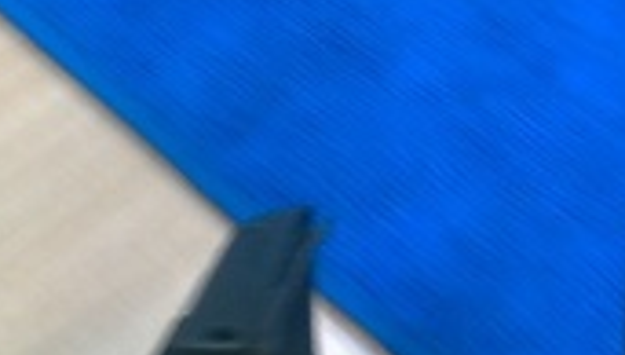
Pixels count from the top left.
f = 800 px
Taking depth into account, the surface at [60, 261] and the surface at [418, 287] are 6.8 cm apart.
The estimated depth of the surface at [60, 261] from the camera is 15.6 cm.
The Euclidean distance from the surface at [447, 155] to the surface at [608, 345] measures 5.0 cm.
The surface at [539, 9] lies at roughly 18.5 cm from the camera.
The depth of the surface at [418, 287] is 15.0 cm.
